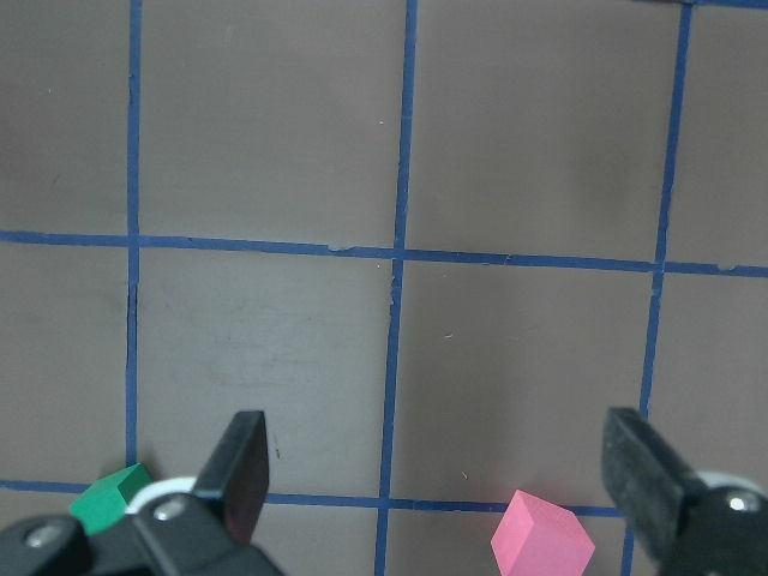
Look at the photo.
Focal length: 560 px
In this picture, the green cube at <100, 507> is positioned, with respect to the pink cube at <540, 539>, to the left.
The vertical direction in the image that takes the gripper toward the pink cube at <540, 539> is down.
